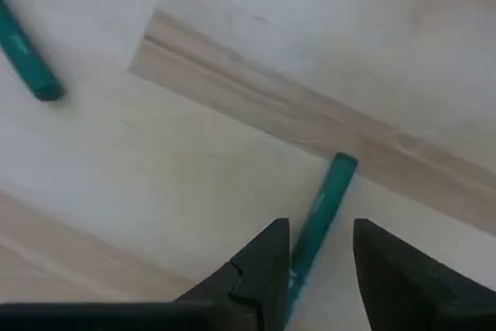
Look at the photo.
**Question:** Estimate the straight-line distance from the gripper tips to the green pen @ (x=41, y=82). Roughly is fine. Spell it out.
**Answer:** Ten centimetres.

